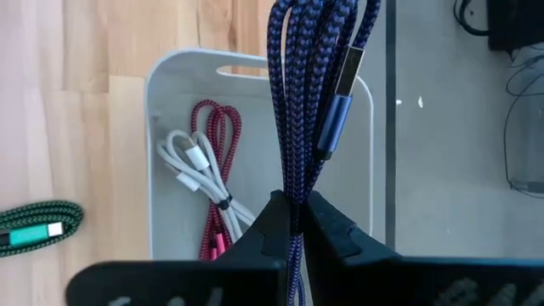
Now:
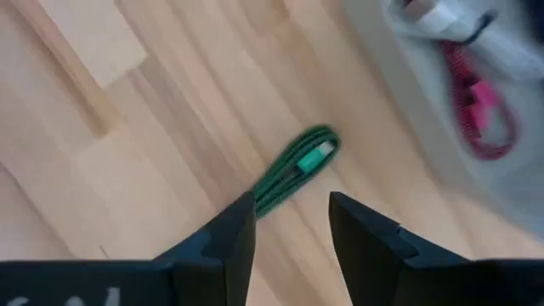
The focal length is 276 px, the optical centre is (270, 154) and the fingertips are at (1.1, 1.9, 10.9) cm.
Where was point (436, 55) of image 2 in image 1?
[204, 208]
